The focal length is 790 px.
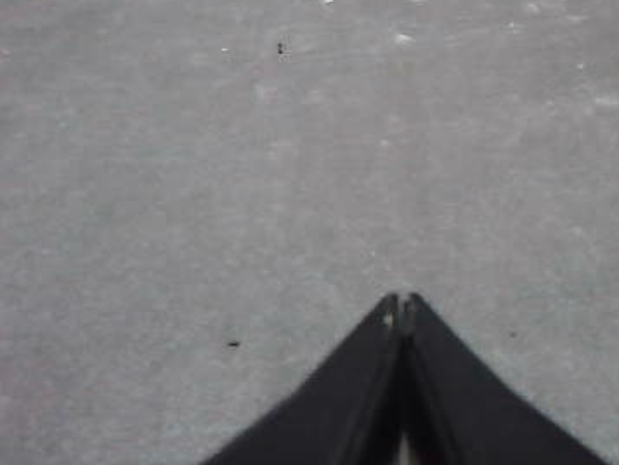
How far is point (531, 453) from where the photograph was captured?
0.082 metres

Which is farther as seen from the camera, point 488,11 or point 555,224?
point 488,11

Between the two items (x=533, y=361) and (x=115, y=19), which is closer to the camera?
(x=533, y=361)

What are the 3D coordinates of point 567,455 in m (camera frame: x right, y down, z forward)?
(0.027, 0.023, 0.082)

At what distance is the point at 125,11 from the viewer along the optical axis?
526mm

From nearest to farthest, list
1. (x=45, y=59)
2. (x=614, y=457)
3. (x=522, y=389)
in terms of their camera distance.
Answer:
(x=614, y=457) < (x=522, y=389) < (x=45, y=59)

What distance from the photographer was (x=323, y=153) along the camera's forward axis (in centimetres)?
38.0

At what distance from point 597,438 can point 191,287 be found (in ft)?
0.513

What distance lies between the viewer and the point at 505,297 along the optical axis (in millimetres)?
295

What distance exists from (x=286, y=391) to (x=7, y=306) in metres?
0.115

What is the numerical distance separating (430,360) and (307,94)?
1.097ft

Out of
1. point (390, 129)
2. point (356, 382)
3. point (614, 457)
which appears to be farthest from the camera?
point (390, 129)

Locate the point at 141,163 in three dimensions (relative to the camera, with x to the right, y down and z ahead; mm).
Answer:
(-79, -33, 382)

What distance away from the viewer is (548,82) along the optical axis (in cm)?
42.5

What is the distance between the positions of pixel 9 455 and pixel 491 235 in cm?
18.9

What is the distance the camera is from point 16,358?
0.950 feet

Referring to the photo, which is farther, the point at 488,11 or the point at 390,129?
the point at 488,11

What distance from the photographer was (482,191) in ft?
1.142

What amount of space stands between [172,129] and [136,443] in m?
0.189

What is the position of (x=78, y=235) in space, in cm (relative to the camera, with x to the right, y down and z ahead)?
(-9.5, 0.0, 34.2)

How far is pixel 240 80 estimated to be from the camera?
0.443 metres

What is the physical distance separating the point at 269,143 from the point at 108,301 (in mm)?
119

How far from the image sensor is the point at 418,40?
18.69 inches
